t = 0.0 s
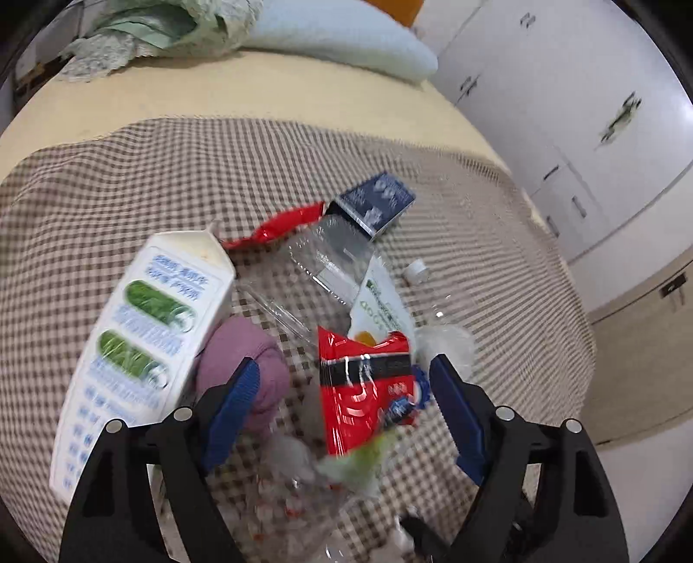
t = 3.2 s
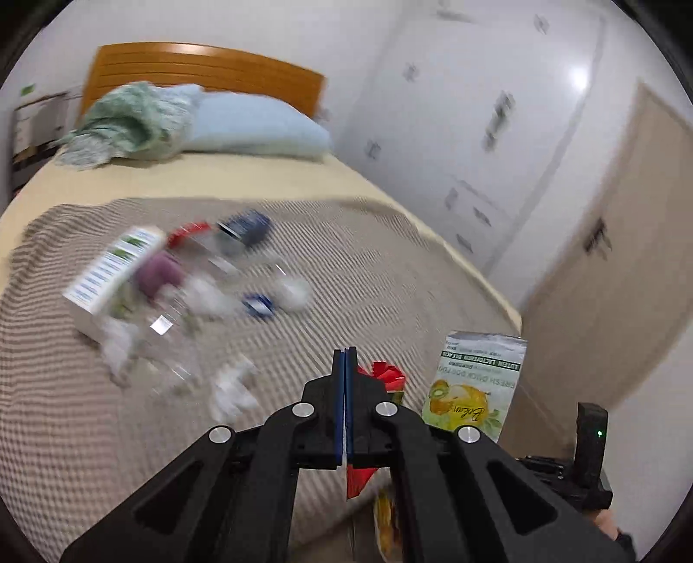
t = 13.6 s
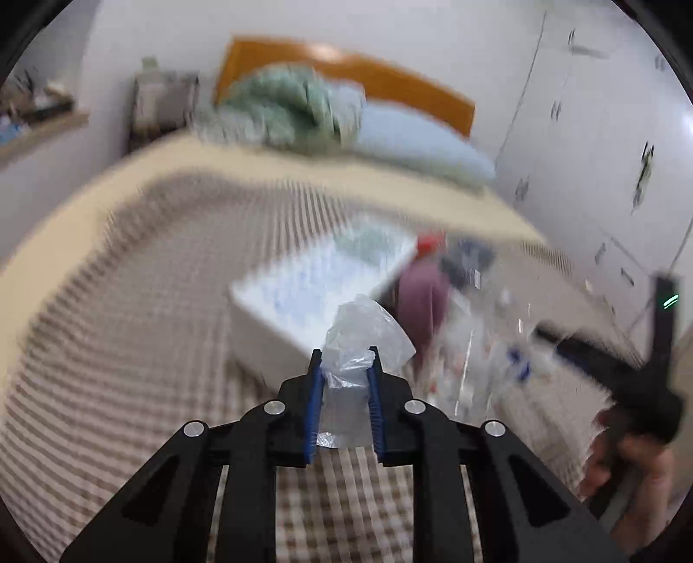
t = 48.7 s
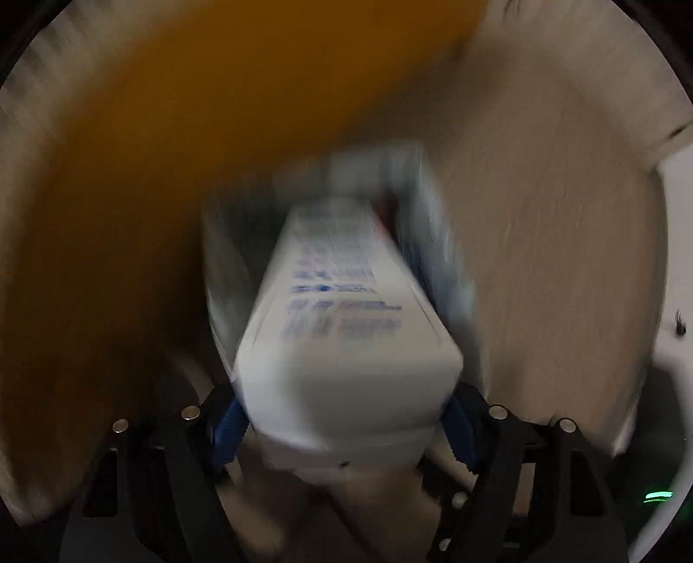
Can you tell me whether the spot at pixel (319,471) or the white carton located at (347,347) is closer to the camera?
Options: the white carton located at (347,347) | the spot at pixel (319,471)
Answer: the white carton located at (347,347)
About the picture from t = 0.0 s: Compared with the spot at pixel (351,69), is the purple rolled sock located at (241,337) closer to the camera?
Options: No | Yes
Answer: Yes
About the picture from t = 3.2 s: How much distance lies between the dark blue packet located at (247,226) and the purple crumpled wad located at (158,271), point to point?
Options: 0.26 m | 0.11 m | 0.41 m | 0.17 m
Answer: 0.26 m
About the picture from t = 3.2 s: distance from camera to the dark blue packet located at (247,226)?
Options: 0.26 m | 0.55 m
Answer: 0.55 m
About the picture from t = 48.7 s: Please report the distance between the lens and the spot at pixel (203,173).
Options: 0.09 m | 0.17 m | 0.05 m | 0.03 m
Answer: 0.17 m
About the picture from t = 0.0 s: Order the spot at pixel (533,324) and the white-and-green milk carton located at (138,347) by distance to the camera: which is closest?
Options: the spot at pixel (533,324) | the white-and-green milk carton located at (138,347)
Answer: the white-and-green milk carton located at (138,347)
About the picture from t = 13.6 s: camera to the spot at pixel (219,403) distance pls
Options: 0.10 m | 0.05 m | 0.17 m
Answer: 0.17 m
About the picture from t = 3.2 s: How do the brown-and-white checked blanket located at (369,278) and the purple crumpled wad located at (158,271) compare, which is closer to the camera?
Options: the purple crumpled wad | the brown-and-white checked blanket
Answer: the purple crumpled wad
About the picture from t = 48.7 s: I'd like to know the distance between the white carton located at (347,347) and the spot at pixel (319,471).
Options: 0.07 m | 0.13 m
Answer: 0.07 m
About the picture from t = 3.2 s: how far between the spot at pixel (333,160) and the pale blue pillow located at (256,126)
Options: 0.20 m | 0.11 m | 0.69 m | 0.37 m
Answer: 0.69 m
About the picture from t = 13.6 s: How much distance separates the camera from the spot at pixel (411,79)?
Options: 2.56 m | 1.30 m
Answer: 1.30 m
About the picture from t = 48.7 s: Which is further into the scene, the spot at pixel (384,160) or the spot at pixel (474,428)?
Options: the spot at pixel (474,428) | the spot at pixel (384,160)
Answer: the spot at pixel (384,160)
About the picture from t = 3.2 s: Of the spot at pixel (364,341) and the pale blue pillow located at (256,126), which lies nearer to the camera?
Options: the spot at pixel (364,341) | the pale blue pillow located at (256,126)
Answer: the spot at pixel (364,341)
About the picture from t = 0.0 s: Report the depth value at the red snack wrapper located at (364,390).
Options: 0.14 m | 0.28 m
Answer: 0.14 m
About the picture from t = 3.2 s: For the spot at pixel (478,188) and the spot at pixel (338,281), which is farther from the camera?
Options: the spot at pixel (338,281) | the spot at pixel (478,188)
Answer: the spot at pixel (478,188)
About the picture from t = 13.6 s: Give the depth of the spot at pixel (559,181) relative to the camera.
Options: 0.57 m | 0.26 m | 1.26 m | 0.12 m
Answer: 1.26 m
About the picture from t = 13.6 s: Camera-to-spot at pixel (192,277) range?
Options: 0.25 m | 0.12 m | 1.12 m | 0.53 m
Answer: 0.25 m
